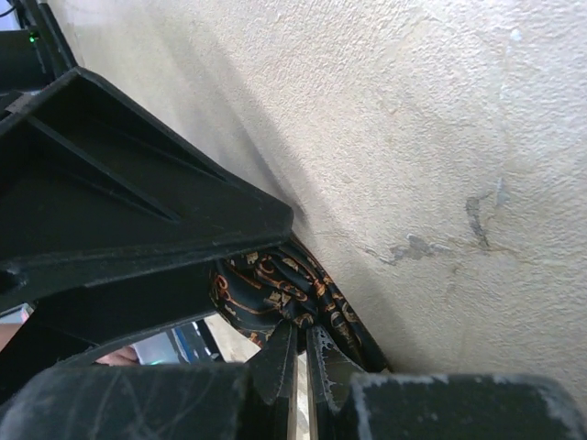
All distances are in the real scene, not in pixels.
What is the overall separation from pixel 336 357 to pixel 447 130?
58 mm

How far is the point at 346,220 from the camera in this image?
12.1 cm

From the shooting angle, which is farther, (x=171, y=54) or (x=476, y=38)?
(x=171, y=54)

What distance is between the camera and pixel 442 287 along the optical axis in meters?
0.097

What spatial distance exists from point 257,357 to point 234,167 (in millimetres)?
98

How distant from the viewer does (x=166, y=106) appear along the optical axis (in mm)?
222

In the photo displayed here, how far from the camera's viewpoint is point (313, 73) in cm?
11.2

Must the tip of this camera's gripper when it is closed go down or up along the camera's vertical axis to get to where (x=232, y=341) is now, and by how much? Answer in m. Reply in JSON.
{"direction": "down", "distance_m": 0.044}

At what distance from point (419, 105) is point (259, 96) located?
6.9cm

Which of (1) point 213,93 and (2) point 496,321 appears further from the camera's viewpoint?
(1) point 213,93

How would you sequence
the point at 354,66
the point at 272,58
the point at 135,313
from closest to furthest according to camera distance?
the point at 354,66, the point at 272,58, the point at 135,313

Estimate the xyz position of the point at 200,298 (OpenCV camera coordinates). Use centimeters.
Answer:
(-3.8, 3.3, 16.7)

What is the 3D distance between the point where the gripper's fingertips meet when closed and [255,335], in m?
0.018

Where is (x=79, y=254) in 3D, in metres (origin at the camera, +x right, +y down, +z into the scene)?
(-0.055, 0.009, 0.103)

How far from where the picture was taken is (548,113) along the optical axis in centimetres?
6.5

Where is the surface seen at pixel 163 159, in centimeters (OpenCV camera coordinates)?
(-4.2, -2.0, 13.1)

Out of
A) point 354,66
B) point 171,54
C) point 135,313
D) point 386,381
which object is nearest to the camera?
point 386,381

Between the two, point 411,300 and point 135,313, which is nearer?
point 411,300

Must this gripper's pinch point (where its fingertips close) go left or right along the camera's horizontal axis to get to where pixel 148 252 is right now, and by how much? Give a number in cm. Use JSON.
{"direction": "left", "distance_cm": 4.4}

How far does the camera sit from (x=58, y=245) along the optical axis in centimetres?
10.8

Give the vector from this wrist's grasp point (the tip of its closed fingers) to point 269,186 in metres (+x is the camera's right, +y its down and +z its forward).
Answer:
(-0.013, -0.051, 0.009)

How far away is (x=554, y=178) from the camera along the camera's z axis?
0.068 meters

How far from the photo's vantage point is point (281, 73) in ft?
0.410

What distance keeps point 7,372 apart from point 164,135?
0.103 meters

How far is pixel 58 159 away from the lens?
0.116 meters

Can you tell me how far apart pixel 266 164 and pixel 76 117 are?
0.208 ft

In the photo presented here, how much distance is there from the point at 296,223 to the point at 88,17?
0.268 metres
